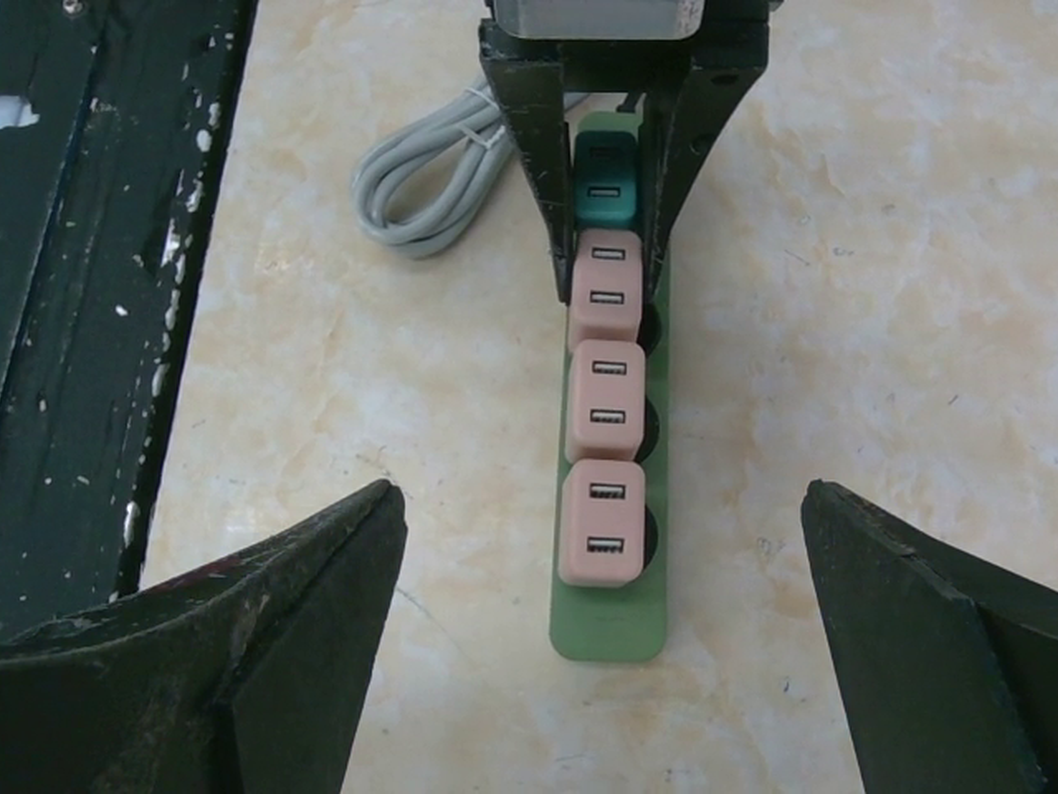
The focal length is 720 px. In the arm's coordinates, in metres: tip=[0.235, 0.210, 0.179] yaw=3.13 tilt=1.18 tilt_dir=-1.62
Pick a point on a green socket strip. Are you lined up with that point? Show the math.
Green socket strip: pixel (604, 621)
Where the gripper would land, going straight down: (584, 546)
Error right in the picture ≈ 0.012 m
Error up in the picture ≈ -0.023 m
Picture right, in the arm's axes = (cos(yaw), sin(yaw)) = (cos(3.13), sin(3.13)) = (-1.000, 0.012)
Picture up, in the arm's axes = (-sin(yaw), cos(yaw)) = (-0.012, -1.000)
Move = error right × picture right + error up × picture up = 0.012 × (-1.000, 0.012) + (-0.023) × (-0.012, -1.000) = (-0.012, 0.023) m
New position = tip + move = (0.235, 0.210) + (-0.012, 0.023) = (0.223, 0.233) m
Distance to move = √((-0.012)² + 0.023²) = 0.026 m
Lined up (within 0.02 m)? 0.026 ≥ 0.02, so no
